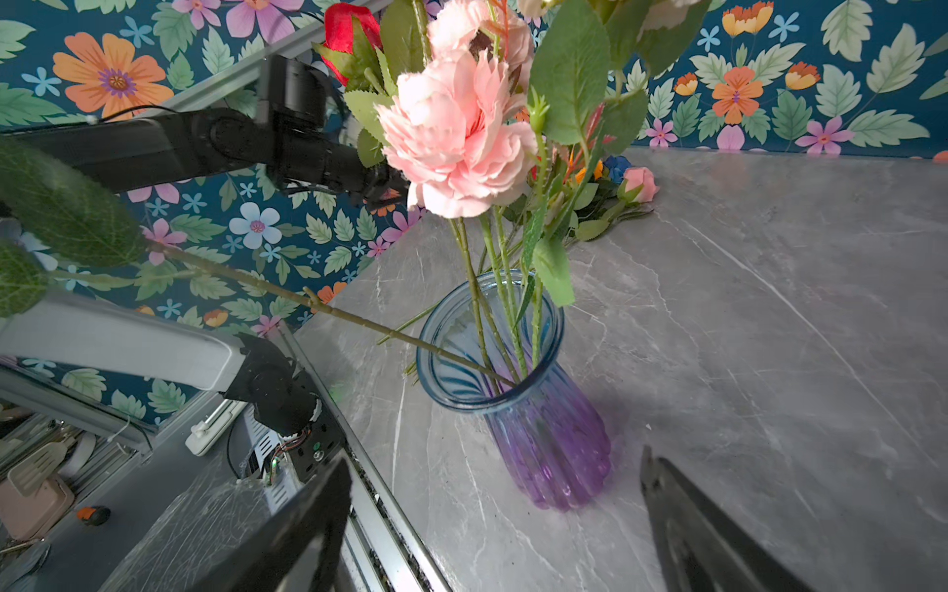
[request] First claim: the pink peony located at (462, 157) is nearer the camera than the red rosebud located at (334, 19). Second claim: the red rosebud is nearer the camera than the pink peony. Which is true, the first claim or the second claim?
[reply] the first claim
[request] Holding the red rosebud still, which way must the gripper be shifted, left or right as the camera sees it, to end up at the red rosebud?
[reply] left
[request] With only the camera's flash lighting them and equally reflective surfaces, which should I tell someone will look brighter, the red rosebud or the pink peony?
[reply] the pink peony
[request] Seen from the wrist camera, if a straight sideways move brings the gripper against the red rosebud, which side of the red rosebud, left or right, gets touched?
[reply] right
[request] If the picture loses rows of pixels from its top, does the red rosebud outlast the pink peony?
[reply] no
